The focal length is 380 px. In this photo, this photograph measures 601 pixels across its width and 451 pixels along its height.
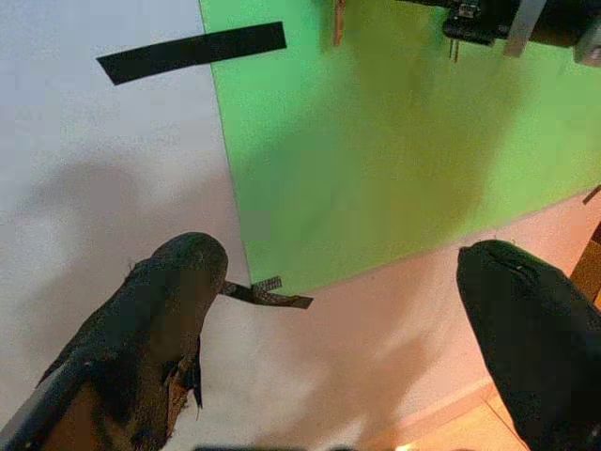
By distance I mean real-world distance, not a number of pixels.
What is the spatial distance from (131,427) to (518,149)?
489 mm

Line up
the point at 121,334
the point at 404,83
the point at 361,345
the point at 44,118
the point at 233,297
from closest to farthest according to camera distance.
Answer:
the point at 121,334 → the point at 44,118 → the point at 404,83 → the point at 233,297 → the point at 361,345

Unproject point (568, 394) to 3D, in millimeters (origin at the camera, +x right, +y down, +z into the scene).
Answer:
(42, 27, 62)

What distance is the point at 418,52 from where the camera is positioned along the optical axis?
316mm

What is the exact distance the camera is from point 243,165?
307 mm

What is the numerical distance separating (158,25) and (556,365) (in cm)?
25.9

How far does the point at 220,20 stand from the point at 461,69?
0.218 m

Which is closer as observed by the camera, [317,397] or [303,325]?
[303,325]

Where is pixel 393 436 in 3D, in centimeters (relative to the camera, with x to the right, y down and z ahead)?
(17.4, 40.8, 74.7)

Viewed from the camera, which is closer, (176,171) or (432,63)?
(176,171)

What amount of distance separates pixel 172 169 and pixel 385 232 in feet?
0.767

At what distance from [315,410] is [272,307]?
0.809ft

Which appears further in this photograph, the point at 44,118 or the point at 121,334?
the point at 44,118

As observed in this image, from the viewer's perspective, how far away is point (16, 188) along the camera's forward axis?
0.249 metres

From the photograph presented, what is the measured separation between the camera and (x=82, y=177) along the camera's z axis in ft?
0.858

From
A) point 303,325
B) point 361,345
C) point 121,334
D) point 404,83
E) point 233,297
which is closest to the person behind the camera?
point 121,334

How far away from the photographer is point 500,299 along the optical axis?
0.081 meters

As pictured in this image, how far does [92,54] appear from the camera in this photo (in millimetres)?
228

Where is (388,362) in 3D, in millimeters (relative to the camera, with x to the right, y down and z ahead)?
(127, 207, 585)

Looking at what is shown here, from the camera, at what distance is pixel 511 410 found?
73 mm

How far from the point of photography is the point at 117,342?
60 mm

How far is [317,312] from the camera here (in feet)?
1.454

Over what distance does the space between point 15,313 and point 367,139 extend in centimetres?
31.6
